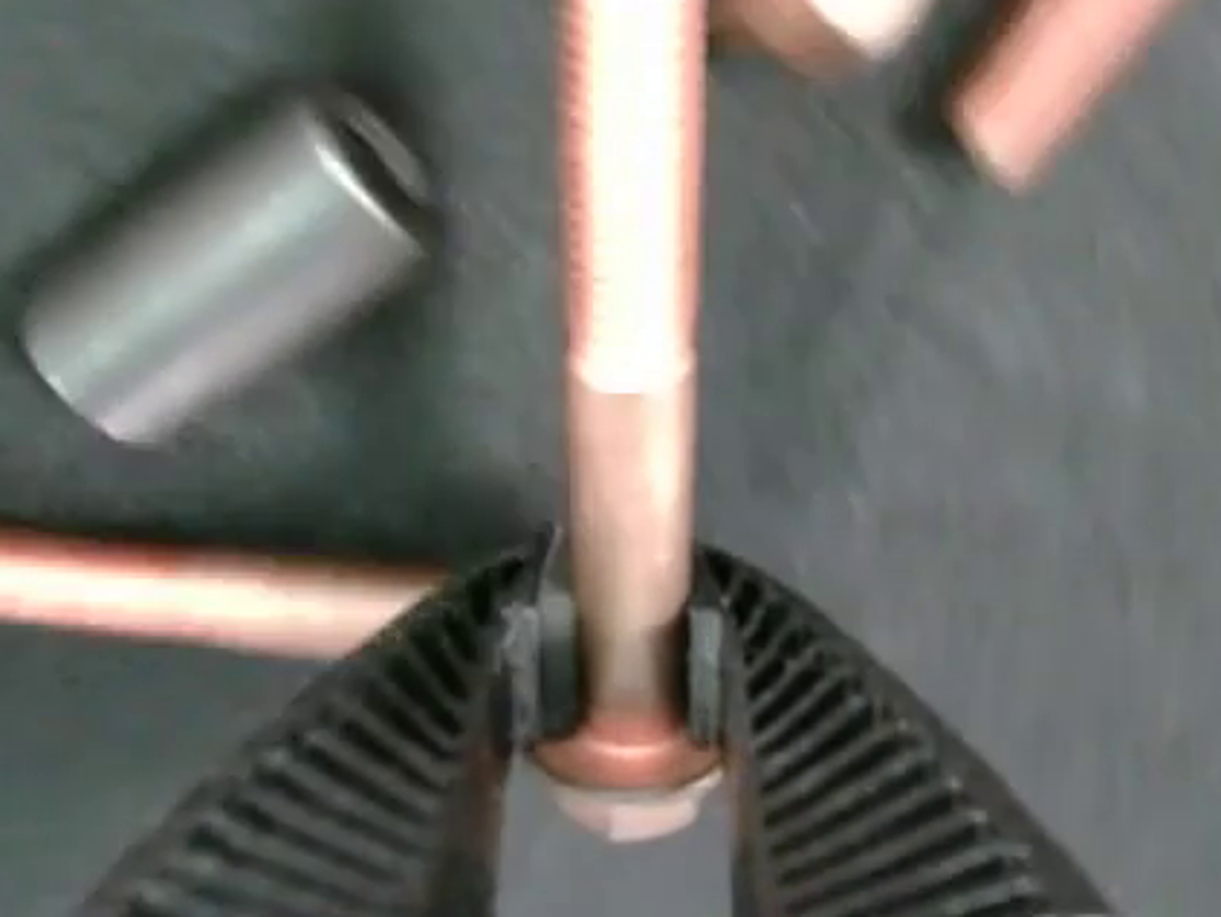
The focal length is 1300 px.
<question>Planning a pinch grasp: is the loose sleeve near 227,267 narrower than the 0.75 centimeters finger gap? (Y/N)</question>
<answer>N</answer>
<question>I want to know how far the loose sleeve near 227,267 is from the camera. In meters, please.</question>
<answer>0.111 meters</answer>
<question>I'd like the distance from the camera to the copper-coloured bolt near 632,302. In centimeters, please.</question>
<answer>10.2 centimeters</answer>
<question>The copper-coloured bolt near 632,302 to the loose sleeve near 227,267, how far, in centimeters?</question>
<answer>3.6 centimeters</answer>
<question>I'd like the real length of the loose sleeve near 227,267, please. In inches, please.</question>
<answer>1.5 inches</answer>
